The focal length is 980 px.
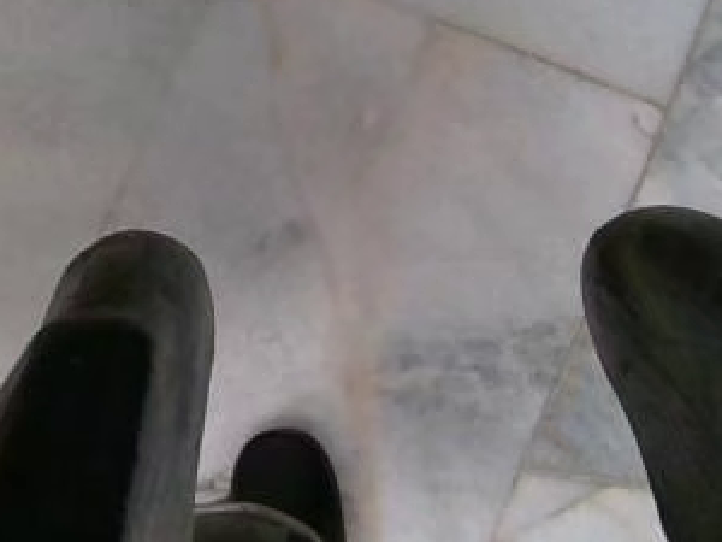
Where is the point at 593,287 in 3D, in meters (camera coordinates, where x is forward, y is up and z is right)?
(0.104, -0.002, 0.024)

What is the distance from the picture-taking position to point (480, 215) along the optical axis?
65.1 centimetres

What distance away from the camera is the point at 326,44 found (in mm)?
657

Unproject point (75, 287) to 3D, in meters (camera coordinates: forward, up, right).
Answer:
(0.086, -0.002, -0.026)

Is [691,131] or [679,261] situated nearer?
[679,261]

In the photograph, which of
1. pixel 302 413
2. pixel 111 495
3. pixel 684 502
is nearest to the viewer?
pixel 111 495

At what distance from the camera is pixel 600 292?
10.1 cm

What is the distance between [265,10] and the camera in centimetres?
65.7

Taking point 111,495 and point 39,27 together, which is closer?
point 111,495

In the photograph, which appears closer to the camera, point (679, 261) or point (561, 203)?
point (679, 261)

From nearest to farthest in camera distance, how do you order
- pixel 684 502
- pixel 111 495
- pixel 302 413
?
pixel 111 495, pixel 684 502, pixel 302 413

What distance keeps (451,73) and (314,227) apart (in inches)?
5.49

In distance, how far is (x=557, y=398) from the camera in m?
0.644

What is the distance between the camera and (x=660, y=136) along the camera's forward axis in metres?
0.661

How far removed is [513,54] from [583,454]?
0.875 feet

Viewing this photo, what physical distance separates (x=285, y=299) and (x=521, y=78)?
0.217m

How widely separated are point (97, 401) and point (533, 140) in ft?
2.010

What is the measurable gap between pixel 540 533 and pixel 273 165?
11.59 inches

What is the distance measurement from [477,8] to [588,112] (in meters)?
0.102

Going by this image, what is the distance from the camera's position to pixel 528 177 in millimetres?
654

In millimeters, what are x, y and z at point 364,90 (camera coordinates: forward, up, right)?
(655, 122, 2)

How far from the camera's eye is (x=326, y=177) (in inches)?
25.58

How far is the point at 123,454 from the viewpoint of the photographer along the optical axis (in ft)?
0.208
